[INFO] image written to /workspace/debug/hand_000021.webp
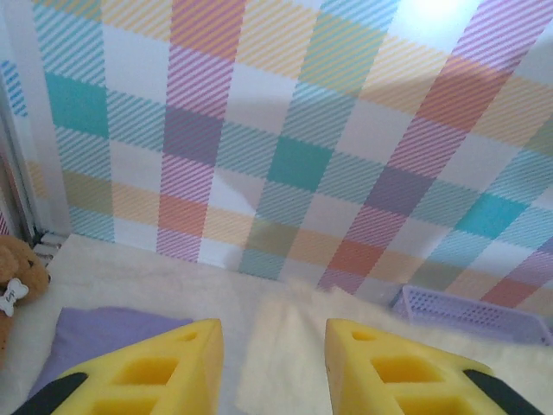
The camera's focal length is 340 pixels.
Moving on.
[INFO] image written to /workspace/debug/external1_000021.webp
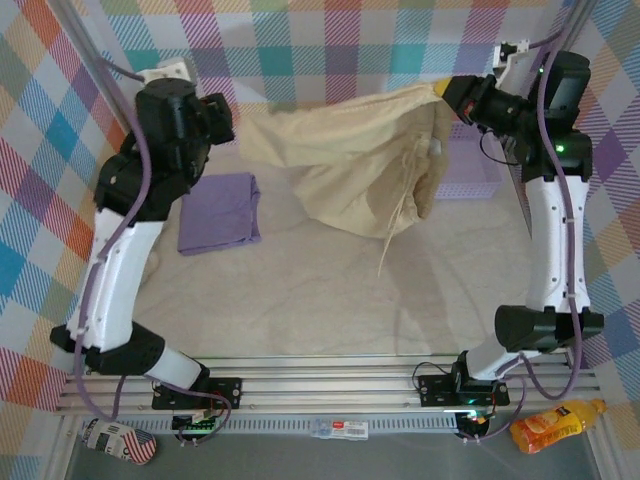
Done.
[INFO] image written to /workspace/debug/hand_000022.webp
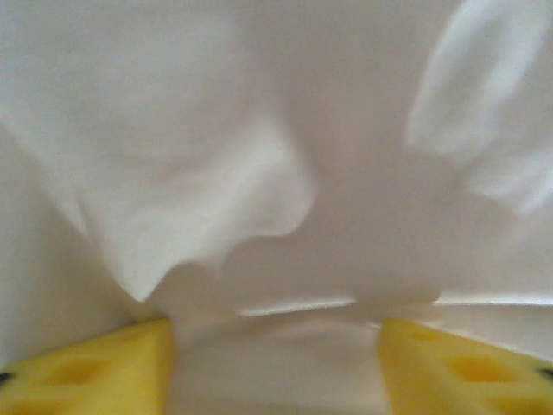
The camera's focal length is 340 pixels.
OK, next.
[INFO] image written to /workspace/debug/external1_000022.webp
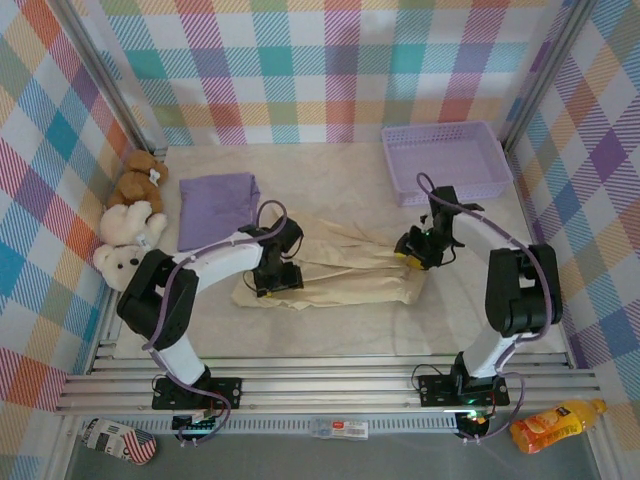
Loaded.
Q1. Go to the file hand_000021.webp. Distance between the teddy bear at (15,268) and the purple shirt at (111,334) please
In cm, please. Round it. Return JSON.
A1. {"estimate_cm": 18}

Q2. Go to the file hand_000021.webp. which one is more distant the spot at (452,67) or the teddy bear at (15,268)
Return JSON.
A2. {"estimate": "teddy bear at (15,268)"}

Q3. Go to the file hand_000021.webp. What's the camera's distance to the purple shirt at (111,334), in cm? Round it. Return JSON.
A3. {"estimate_cm": 54}

